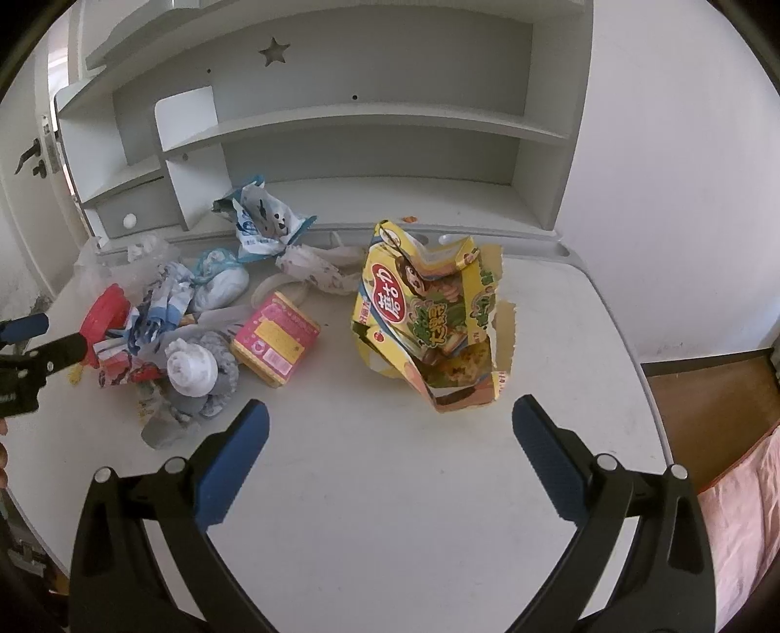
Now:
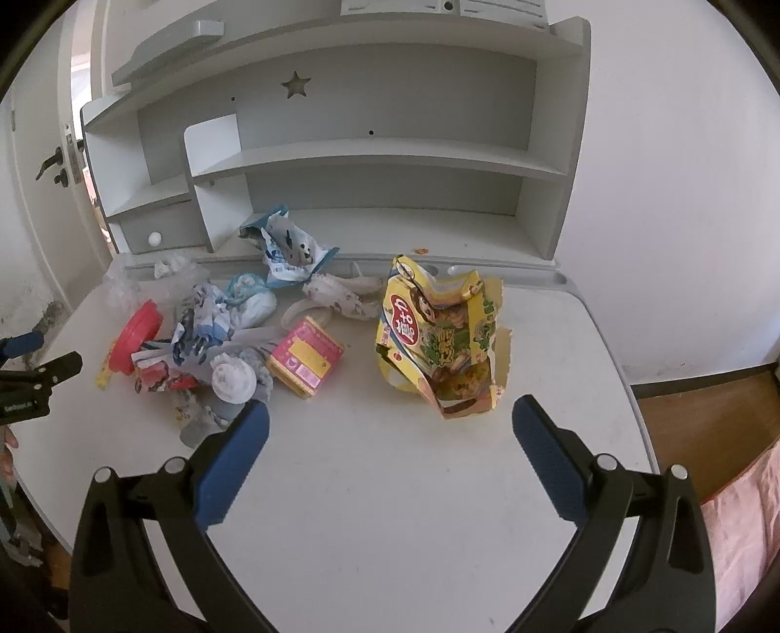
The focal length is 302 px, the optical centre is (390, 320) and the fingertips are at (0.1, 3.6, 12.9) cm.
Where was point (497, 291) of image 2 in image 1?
[496, 260]
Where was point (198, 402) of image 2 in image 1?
[162, 395]
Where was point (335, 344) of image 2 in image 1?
[310, 323]
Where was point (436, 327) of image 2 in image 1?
[427, 301]
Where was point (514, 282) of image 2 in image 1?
[513, 252]
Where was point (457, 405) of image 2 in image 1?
[452, 395]
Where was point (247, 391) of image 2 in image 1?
[206, 382]
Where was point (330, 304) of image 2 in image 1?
[305, 278]
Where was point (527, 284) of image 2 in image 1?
[527, 255]
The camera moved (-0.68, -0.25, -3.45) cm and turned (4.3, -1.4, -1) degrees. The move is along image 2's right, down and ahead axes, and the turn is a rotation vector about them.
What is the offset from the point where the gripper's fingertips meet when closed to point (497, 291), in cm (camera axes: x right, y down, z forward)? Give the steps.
In image 1: (496, 260)
Lens distortion: small
Corrected for the turn = (496, 260) rotated by (-4.3, 1.4, 1) degrees = (504, 285)
Parallax in x = 504 - 497 = 7 px, too small to triangulate
Estimated depth ≈ 24.0 cm
Right of the camera ≈ 8.9 cm
Down from the camera ≈ -2.4 cm
From the fingertips = (right, down, depth) - fingertips = (8.9, -2.4, 24.0) - (0.1, 3.6, 12.9) = (8.8, -6.0, 11.1) cm
Between the fingers? no
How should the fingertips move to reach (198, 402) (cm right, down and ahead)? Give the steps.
In image 1: (162, 395)
Lens distortion: too large to triangulate
Estimated depth ≈ 19.8 cm
Right of the camera ≈ -15.3 cm
Down from the camera ≈ 6.6 cm
From the fingertips = (right, down, depth) - fingertips = (-15.3, 6.6, 19.8) - (0.1, 3.6, 12.9) = (-15.4, 3.0, 6.9) cm
Between the fingers? no
